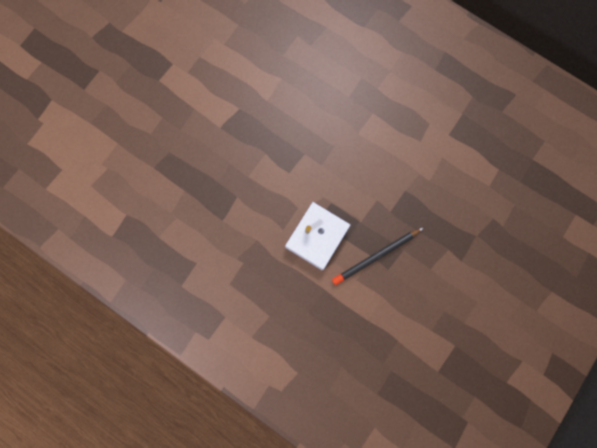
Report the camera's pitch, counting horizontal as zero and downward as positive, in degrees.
~81 degrees

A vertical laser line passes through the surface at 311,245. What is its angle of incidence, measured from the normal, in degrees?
~0 degrees

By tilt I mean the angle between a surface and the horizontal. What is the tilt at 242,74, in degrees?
~0 degrees

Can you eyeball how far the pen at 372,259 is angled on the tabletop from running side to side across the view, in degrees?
~31 degrees

